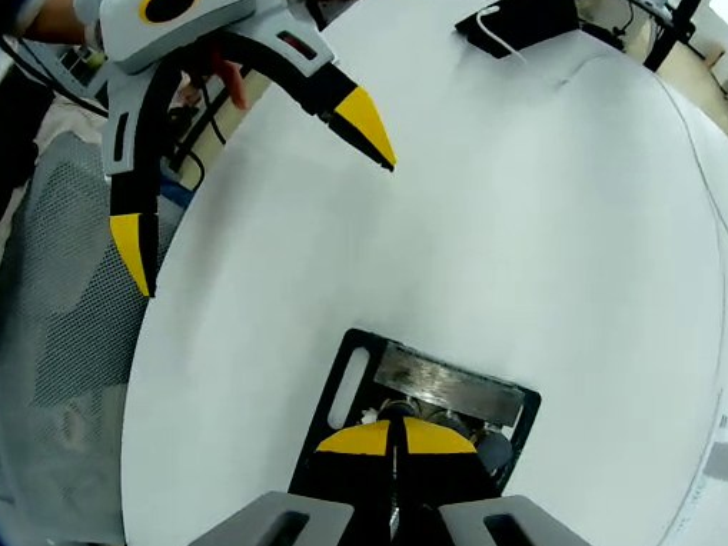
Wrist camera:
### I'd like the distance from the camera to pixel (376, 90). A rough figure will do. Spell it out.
Ten inches.

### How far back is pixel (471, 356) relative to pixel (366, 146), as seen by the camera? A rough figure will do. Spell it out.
One inch.

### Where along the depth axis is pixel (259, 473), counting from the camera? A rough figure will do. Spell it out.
Seven inches.

